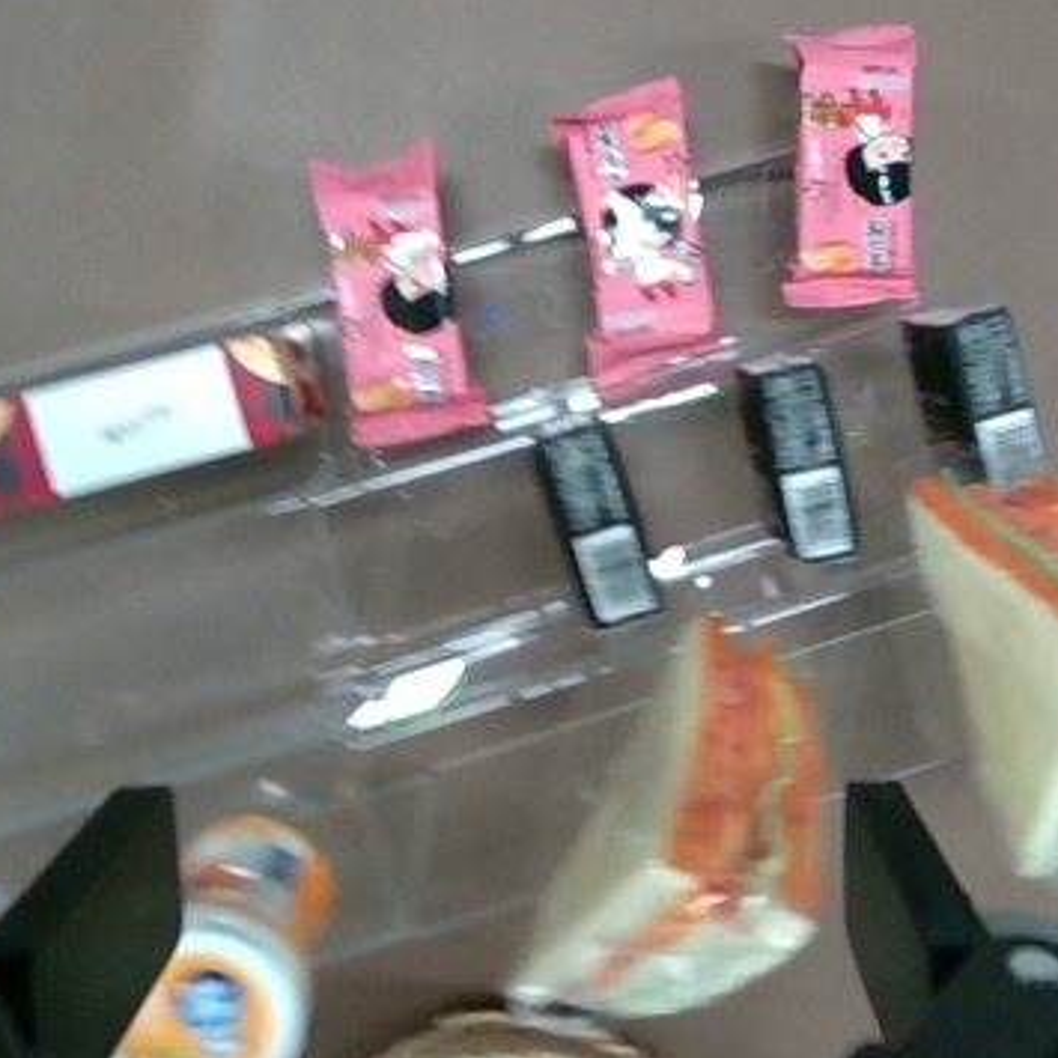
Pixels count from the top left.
The overall length of the sandwich works out to 11.7 cm.
The sandwich has a depth from the camera of 31.5 cm.
